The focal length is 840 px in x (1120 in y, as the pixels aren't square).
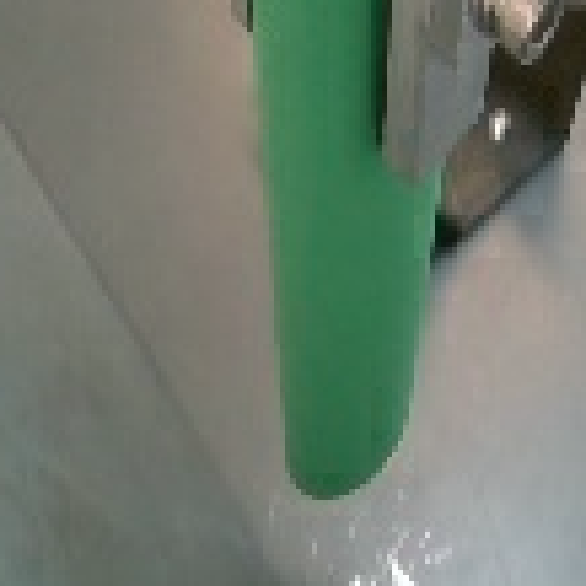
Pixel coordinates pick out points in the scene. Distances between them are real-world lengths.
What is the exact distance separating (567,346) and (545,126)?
96 mm

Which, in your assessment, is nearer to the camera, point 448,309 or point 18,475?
point 18,475

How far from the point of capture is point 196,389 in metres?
0.364

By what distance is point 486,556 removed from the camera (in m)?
0.330

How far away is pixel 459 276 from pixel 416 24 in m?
0.281

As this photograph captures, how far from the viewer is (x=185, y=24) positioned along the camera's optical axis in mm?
468

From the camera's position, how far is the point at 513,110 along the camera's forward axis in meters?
0.428

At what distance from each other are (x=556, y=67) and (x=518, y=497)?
0.162m

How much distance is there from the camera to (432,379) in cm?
36.6

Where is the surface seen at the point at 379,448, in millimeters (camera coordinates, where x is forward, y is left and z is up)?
(226, -23, -31)

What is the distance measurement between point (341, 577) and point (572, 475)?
10.1 centimetres

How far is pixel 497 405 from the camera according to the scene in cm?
36.0

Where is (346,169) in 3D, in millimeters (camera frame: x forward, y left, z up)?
(146, -9, 16)

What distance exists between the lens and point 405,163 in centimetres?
13.4

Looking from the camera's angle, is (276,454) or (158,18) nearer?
(276,454)

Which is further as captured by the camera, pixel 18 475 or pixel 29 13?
pixel 29 13

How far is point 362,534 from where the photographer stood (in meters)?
0.334

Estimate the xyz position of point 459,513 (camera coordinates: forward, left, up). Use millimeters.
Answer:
(338, -67, -66)

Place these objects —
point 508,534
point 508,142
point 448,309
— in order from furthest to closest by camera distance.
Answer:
point 508,142
point 448,309
point 508,534

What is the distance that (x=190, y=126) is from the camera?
0.434m

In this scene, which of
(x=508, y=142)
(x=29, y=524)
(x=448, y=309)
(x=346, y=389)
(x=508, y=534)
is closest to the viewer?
(x=346, y=389)

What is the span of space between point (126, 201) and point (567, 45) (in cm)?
22.0

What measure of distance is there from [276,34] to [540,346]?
273 millimetres
